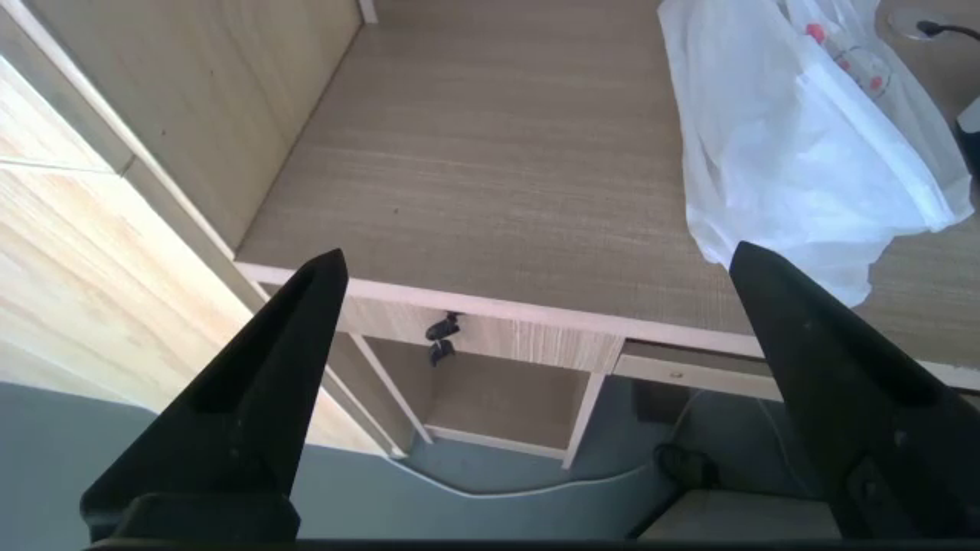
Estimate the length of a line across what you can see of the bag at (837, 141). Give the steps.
Physical size ≈ 19.3 cm
Opposite edges: (683, 163), (948, 126)
Size in pixels = √((948 - 683)² + (163 - 126)²) = 268 px
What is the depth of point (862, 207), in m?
0.263
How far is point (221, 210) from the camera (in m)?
0.377
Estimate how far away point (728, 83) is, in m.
0.329
